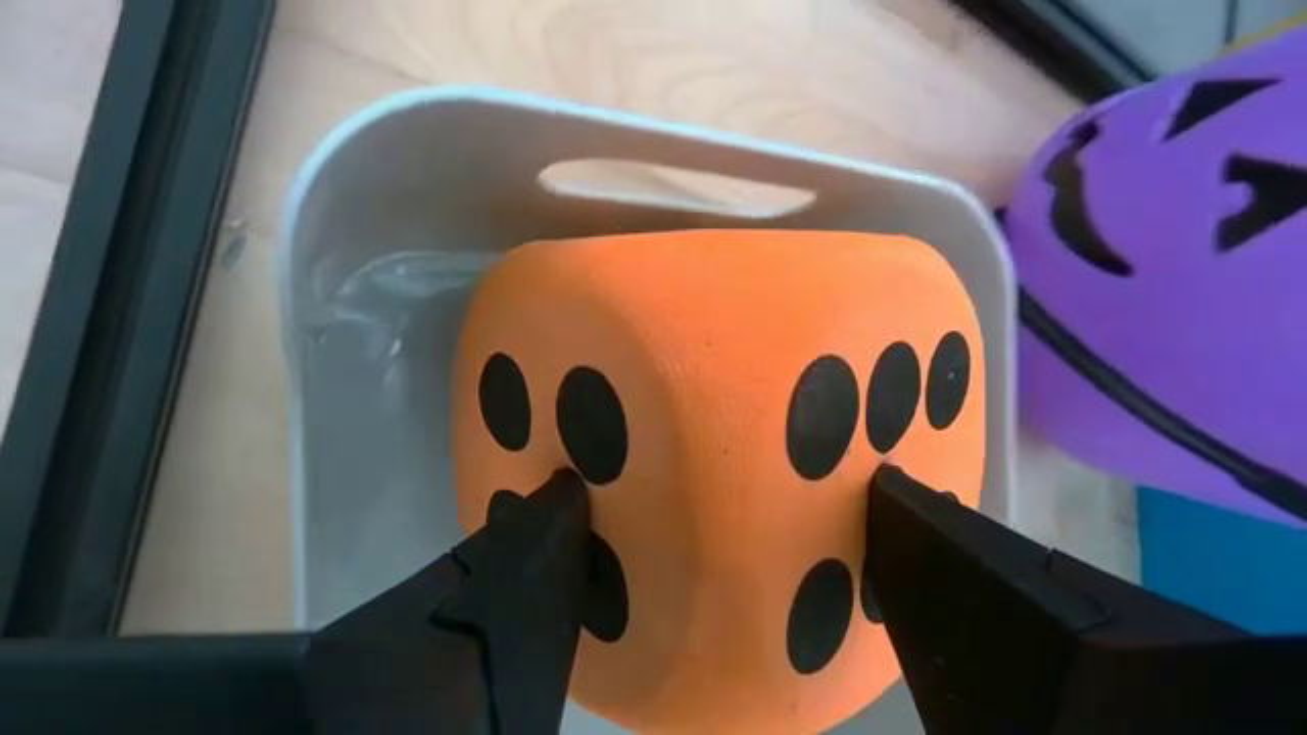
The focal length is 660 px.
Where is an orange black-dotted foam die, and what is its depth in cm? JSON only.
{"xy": [715, 366], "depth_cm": 8.4}
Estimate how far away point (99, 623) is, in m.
0.120
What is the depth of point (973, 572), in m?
0.072
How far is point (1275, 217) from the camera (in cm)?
17.1
